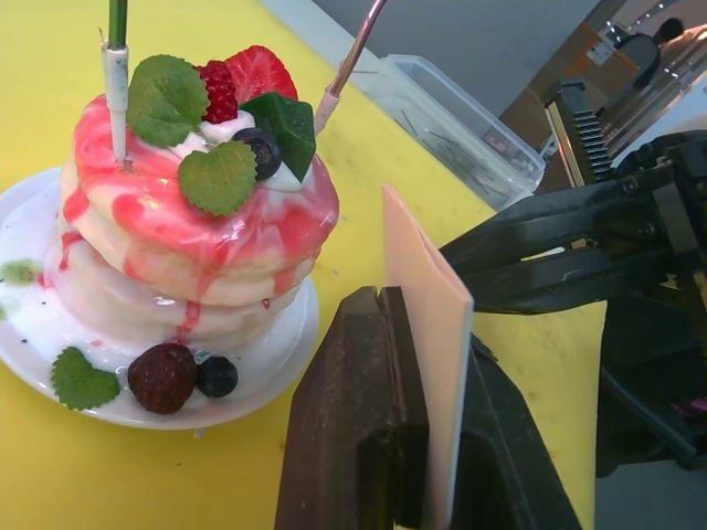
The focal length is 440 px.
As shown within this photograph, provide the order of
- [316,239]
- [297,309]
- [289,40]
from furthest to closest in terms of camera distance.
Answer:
[289,40] > [297,309] > [316,239]

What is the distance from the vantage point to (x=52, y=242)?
0.457ft

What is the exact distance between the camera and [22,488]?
0.356 feet

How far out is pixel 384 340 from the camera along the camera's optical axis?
0.07 metres

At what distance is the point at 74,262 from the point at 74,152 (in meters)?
0.03

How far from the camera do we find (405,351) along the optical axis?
66mm

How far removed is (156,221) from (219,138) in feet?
0.09

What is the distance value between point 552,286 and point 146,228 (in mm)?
107

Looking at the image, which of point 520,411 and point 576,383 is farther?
point 576,383

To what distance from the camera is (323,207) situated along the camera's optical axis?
14.6 cm

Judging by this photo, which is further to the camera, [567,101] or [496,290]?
[567,101]

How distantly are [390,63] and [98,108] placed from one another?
1.283 feet

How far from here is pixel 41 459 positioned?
114 millimetres

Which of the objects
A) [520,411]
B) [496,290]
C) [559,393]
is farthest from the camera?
[559,393]

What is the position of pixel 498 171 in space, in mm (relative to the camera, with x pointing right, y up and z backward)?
(140, 92, -424)

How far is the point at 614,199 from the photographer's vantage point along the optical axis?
0.12 meters

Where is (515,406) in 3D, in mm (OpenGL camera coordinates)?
(24, -21, -64)

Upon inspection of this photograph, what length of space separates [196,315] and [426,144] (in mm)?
370

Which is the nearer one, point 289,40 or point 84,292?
point 84,292

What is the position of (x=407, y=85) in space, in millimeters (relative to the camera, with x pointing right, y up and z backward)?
(54, 187, -452)

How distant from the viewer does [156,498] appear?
0.12 metres

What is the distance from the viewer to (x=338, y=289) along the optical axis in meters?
0.23

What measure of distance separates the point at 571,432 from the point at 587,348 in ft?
0.36
